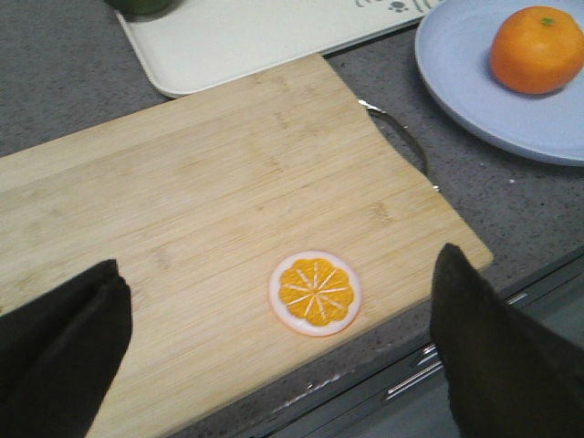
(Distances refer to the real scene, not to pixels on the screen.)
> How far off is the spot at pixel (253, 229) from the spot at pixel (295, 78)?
157 mm
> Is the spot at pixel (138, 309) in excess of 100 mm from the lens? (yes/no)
Yes
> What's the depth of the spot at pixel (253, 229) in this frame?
312 mm
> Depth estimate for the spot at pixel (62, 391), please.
80 mm
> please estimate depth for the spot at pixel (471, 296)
93 mm
